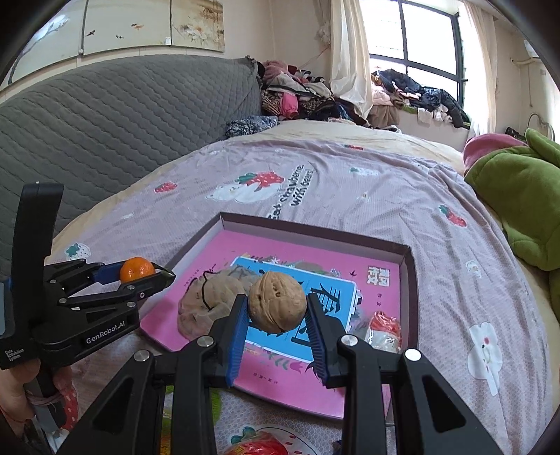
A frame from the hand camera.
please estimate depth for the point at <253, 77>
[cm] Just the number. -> 126.9
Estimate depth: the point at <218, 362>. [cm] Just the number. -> 6.6
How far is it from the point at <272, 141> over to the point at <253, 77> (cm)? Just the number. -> 103.7
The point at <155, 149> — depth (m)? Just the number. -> 0.733
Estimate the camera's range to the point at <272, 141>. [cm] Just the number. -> 75.1
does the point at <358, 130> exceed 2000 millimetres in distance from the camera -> nope
